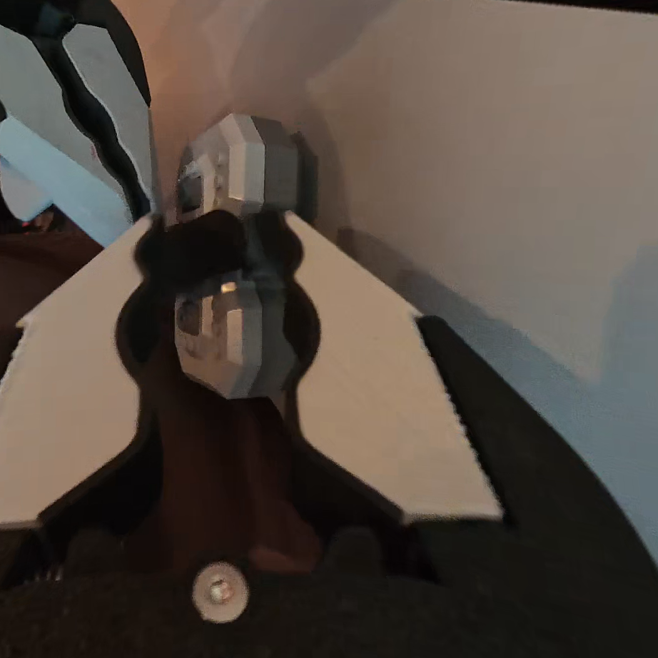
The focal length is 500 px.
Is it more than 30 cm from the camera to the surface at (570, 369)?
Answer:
No.
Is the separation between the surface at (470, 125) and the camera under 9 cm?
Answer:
No.
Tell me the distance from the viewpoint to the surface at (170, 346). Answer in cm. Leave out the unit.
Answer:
22.5
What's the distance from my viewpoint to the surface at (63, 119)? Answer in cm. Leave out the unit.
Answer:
14.9
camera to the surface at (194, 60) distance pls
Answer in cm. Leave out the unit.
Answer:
26.6
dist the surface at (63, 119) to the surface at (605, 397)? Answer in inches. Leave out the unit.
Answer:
6.7
